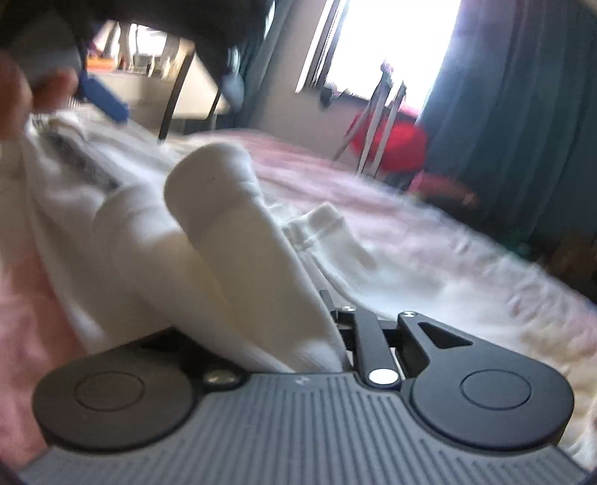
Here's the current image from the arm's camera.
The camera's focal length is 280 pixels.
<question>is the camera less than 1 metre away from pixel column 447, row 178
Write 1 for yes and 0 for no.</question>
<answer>0</answer>
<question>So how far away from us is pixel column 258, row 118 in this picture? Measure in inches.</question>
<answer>71.2</answer>
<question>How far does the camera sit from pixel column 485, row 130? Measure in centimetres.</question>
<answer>124.2</answer>
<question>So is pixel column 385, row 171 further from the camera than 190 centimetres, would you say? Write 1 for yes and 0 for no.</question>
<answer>0</answer>
